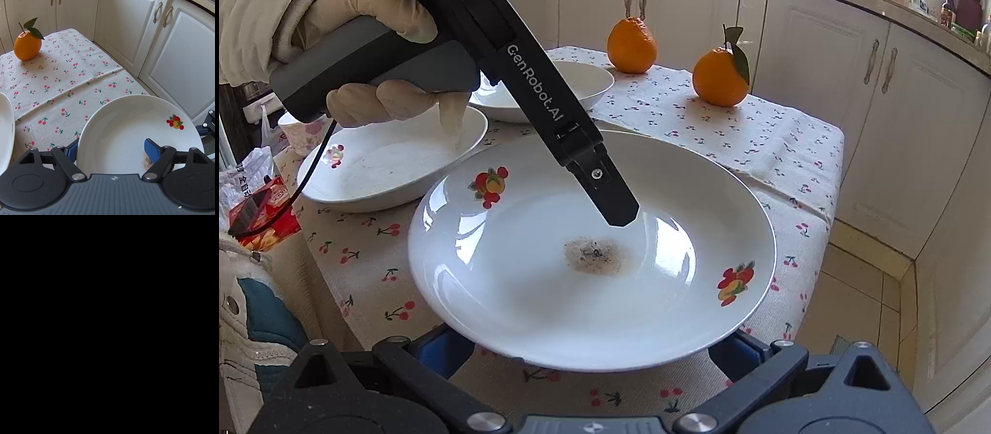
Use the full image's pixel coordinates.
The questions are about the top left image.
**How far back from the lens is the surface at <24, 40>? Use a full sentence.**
The estimated depth of the surface at <24, 40> from the camera is 22.0 centimetres.

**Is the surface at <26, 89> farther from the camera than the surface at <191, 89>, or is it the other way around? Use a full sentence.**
Checking the surface at <26, 89> against the surface at <191, 89>, the farther from the camera turns out to be the surface at <191, 89>.

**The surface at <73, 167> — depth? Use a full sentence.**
From the viewpoint of this photo, the surface at <73, 167> is 7.0 centimetres away.

